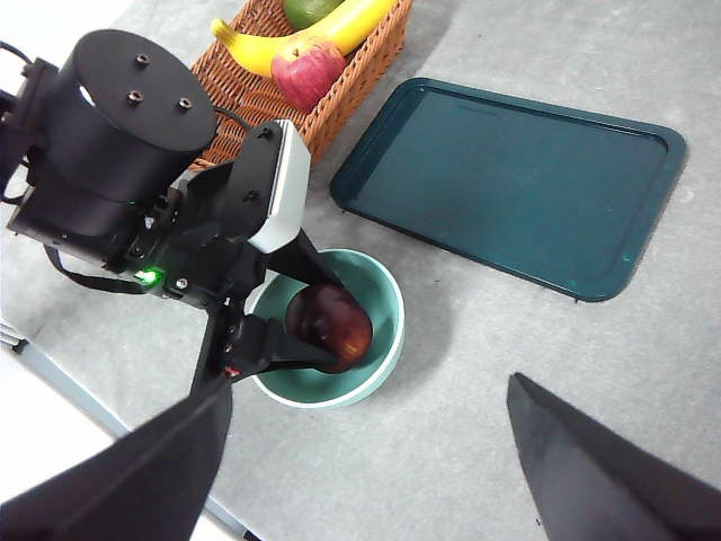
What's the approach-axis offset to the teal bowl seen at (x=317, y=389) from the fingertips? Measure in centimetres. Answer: 19.5
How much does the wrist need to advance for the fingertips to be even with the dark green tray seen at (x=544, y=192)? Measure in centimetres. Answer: 30.4
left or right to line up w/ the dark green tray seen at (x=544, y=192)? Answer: right
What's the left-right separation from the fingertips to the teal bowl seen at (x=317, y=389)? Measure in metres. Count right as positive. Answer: -0.037
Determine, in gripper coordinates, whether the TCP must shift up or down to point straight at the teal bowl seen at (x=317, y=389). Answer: down
